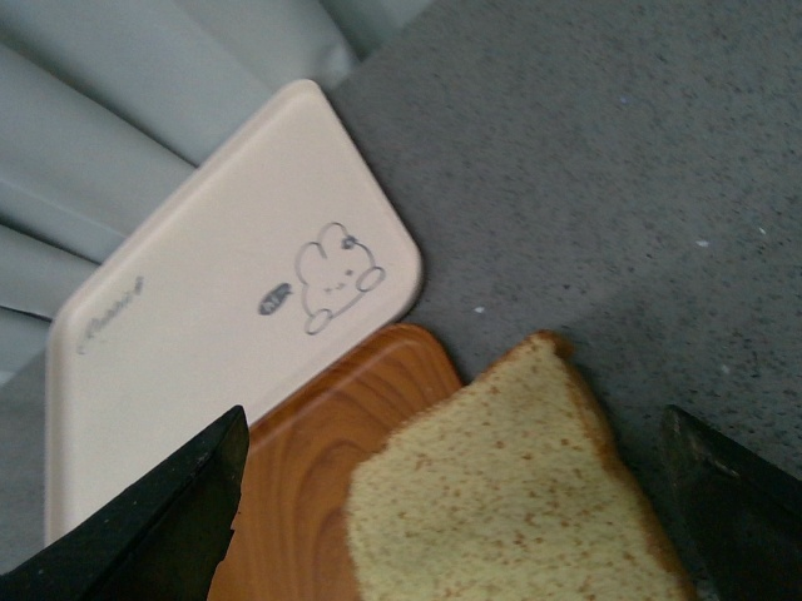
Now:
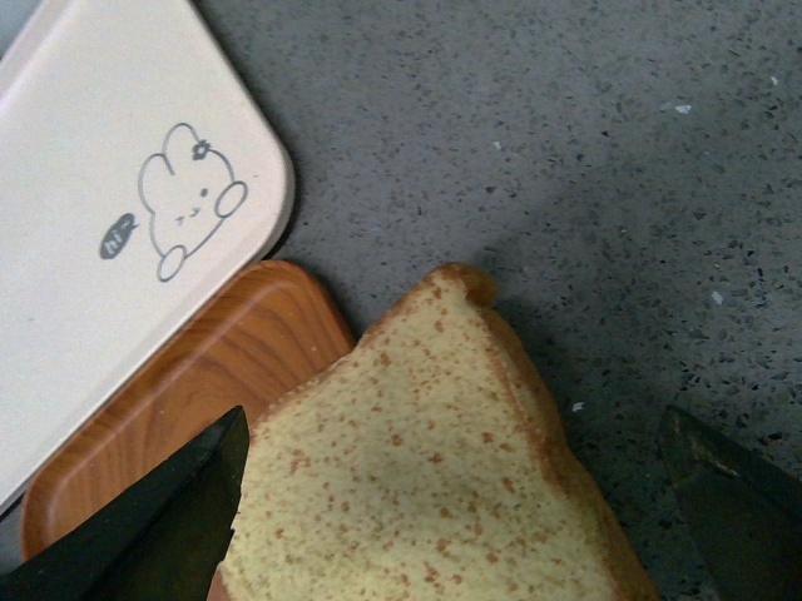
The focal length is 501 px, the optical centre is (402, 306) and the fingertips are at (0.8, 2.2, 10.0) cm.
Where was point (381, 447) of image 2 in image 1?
[488, 450]
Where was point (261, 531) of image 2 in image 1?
[387, 514]
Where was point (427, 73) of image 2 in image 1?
[524, 205]
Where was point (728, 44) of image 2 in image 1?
[732, 205]
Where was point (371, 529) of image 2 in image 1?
[476, 508]
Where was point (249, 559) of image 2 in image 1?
[375, 535]
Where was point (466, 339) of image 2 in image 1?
[553, 378]
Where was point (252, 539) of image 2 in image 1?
[378, 520]
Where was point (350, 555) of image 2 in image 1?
[458, 528]
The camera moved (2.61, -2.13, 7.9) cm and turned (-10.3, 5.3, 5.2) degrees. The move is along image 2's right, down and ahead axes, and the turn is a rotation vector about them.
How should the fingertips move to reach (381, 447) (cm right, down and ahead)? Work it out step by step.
Same point in image 1: (488, 450)
Lens distortion: small
Corrected for the turn = (488, 450) rotated by (10.3, -5.3, -5.2) degrees = (447, 349)
Parallax in y = 349 − 447 = -98 px
Pixels from centre = 349 − 306 = 43 px
Depth = (focal length × move down − pixels from centre × move ahead) / parallax = (501 × (-2.13) − 43 × 7.9) / (-98) = (-1067.13 − 339.7) / (-98) = -1406.83 / (-98) = 14.4 cm
Right of the camera = (x − centre x) × depth / focal length = (381 − 402) × 14.4 / 501 = -0.6 cm
Down from the camera = (y − centre y) × depth / focal length = (447 − 306) × 14.4 / 501 = 4.1 cm
Offset = (right, down, depth) − fingertips = (-0.6, 4.1, 14.4) − (0.8, 2.2, 10.0) = (-1.4, 1.9, 4.4) cm
Between the fingers? no
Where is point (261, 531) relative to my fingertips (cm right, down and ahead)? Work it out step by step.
Same point in image 1: (387, 514)
Lens distortion: small
Corrected for the turn = (387, 514) rotated by (10.3, -5.3, -5.2) degrees = (356, 418)
Parallax in y = 418 − 531 = -113 px
Pixels from centre = 418 − 306 = 112 px
Depth = (focal length × move down − pixels from centre × move ahead) / parallax = (501 × (-2.13) − 112 × 7.9) / (-113) = (-1067.13 − 884.8) / (-113) = -1951.93 / (-113) = 17.3 cm
Right of the camera = (x − centre x) × depth / focal length = (261 − 402) × 17.3 / 501 = -4.9 cm
Down from the camera = (y − centre y) × depth / focal length = (531 − 306) × 17.3 / 501 = 7.8 cm
Offset = (right, down, depth) − fingertips = (-4.9, 7.8, 17.3) − (0.8, 2.2, 10.0) = (-5.7, 5.6, 7.3) cm
Between the fingers? no
